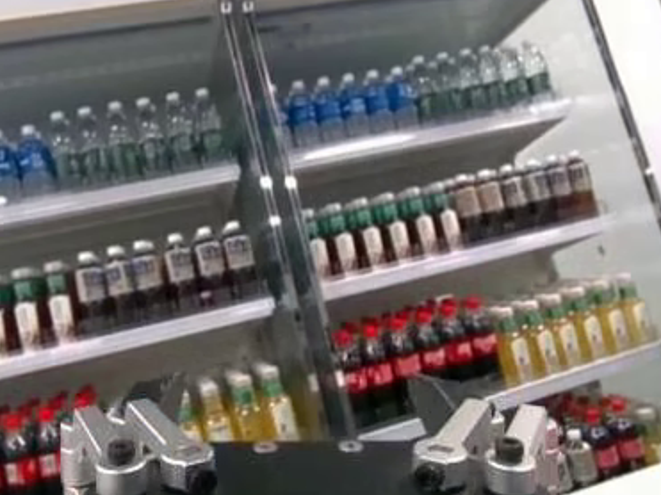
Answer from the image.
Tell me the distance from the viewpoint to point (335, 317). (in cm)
163.9 cm

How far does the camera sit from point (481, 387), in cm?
146.0 cm

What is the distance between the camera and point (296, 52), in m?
1.654 m

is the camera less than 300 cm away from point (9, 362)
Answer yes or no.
yes

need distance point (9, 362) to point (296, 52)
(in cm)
109.8 cm

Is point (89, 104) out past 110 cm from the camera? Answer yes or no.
yes

